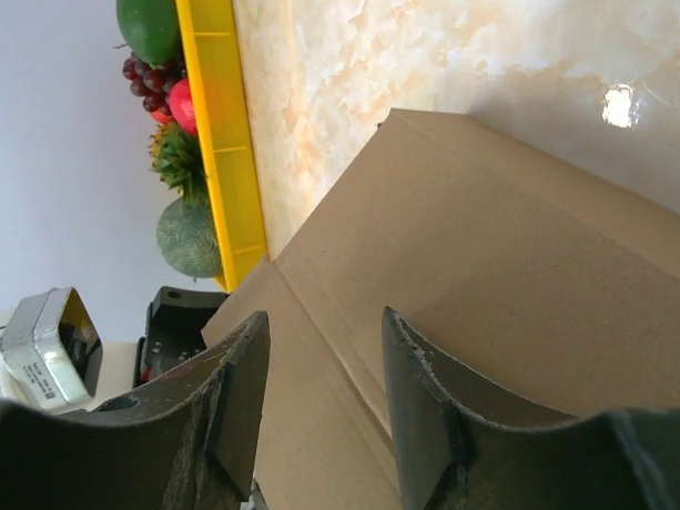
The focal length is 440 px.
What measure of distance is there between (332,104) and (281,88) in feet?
0.34

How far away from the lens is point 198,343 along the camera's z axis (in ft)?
0.80

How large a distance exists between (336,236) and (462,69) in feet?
0.36

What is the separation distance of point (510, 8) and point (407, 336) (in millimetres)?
155

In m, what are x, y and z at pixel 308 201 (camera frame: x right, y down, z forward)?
(-0.030, -0.051, 0.418)

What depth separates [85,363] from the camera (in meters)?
0.20

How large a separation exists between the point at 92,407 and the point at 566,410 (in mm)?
188

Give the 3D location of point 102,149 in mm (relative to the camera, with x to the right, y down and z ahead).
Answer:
(-373, -167, 677)

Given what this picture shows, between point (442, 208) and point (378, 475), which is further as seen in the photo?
point (442, 208)

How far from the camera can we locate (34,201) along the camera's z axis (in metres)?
0.65

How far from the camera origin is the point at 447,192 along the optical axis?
6.24 inches

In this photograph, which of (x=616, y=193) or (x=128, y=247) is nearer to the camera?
(x=616, y=193)

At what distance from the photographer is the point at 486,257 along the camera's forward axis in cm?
13.9

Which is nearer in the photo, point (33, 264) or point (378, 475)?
point (378, 475)

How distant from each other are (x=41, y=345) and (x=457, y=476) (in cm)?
17.6

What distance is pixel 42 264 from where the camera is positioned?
67.9 cm

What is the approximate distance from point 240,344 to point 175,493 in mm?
49

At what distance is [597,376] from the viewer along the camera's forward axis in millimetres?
110

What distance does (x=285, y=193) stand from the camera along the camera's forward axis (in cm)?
47.0

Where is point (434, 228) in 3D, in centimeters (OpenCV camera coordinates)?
(3.4, -0.9, 15.6)

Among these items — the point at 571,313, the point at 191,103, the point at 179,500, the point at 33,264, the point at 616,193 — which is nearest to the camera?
the point at 179,500

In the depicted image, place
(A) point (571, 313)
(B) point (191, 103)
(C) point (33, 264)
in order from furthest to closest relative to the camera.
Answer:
(C) point (33, 264) → (B) point (191, 103) → (A) point (571, 313)

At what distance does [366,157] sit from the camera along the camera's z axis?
19.1 centimetres
